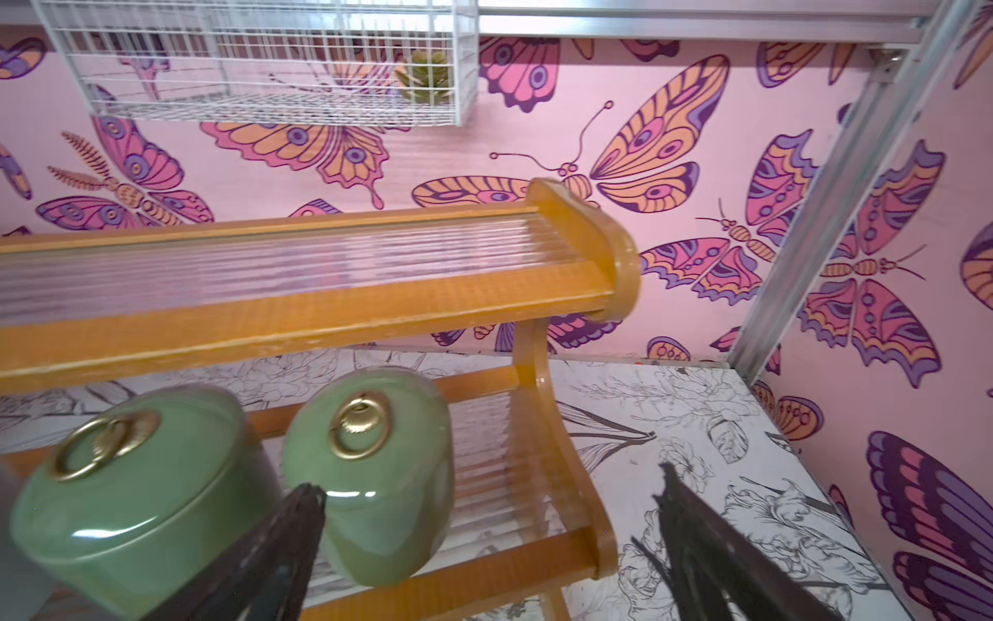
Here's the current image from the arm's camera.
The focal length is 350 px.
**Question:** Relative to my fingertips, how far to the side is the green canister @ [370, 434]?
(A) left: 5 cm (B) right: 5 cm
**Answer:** (A) left: 5 cm

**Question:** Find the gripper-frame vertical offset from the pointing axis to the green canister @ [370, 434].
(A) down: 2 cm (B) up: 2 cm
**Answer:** (A) down: 2 cm

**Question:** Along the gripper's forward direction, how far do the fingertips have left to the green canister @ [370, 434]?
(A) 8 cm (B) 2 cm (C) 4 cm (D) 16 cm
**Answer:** (C) 4 cm

